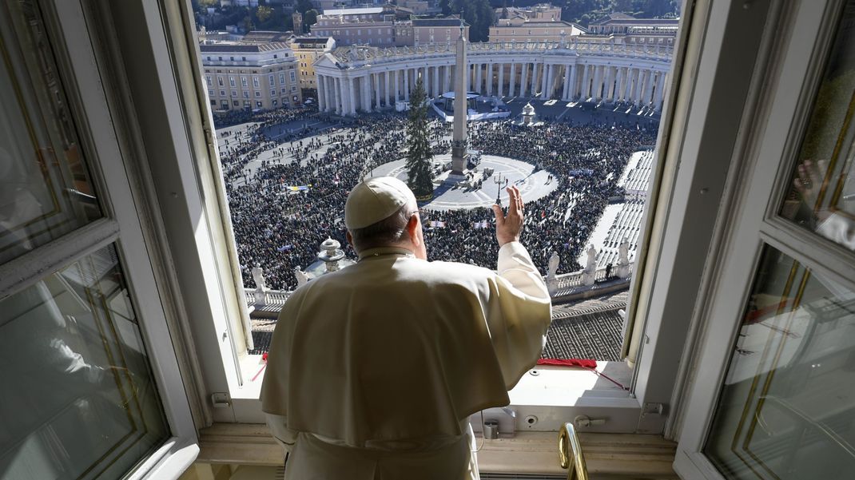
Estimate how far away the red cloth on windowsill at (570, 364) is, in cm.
151.0
